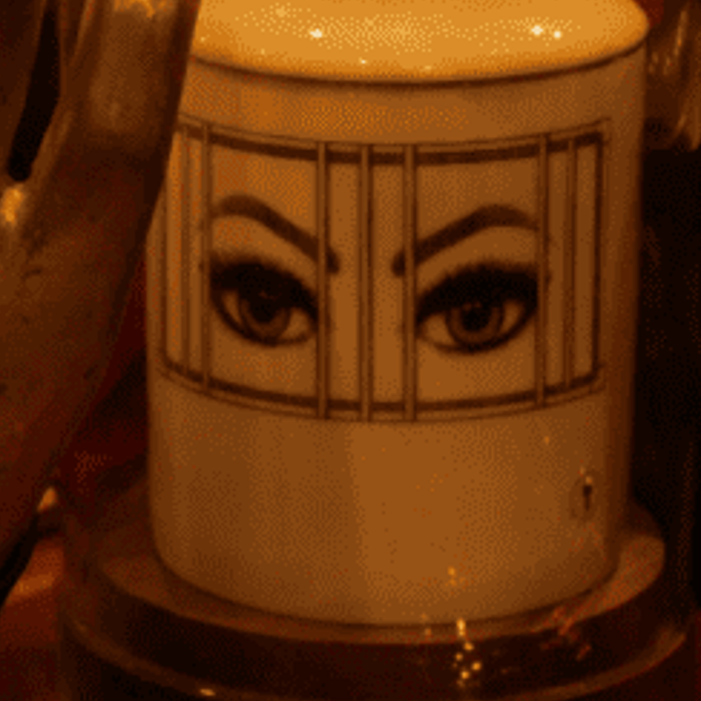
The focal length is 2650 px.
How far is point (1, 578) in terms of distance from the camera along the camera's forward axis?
446 mm

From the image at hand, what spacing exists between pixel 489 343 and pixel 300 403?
0.12 feet

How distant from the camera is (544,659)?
51 cm

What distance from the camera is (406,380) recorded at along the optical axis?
0.48 m

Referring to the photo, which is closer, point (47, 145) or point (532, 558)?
point (47, 145)

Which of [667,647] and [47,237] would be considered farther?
[667,647]

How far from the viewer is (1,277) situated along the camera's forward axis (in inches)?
16.4

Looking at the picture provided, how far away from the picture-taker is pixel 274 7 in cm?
47

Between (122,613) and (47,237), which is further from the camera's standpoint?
(122,613)

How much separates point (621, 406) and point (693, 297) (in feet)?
0.28

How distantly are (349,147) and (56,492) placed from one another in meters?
0.17

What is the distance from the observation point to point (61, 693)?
541mm

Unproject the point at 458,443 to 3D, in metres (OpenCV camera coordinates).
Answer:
(0.02, 0.02, 0.48)

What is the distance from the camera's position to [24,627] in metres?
0.57

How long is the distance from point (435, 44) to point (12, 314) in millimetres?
95

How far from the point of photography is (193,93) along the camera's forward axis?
48 centimetres

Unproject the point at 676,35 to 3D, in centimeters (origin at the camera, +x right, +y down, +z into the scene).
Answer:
(7, -7, 58)

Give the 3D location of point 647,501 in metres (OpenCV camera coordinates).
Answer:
(0.06, 0.03, 0.56)

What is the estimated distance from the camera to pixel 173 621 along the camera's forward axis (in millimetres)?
506

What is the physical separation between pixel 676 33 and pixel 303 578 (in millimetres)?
159

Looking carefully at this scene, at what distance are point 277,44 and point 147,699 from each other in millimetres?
130
